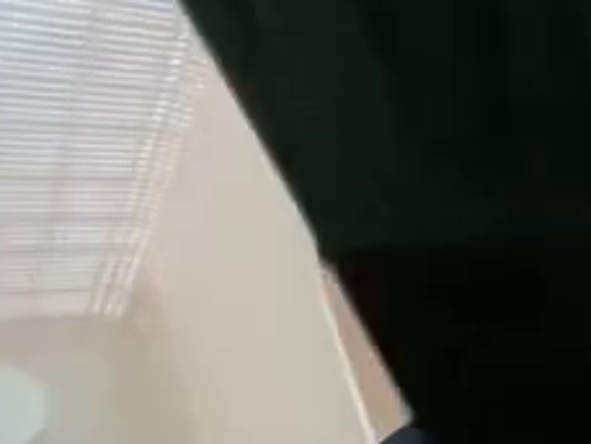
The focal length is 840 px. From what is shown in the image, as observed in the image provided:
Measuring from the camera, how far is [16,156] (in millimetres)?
353

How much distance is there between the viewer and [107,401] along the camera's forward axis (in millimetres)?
398

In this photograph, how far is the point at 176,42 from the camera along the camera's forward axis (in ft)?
1.103

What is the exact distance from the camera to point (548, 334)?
5.8 centimetres

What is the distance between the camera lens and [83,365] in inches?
16.01

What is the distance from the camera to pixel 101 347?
1.363 feet

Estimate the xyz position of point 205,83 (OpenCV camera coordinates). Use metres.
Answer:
(-0.032, -0.053, 0.347)

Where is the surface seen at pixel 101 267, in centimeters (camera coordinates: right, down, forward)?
(-8.2, 2.1, 40.4)

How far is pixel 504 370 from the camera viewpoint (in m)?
0.060

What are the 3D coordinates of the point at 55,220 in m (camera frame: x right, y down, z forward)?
(-0.095, 0.000, 0.381)

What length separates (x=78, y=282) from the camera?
1.340 ft

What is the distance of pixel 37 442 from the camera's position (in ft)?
1.107
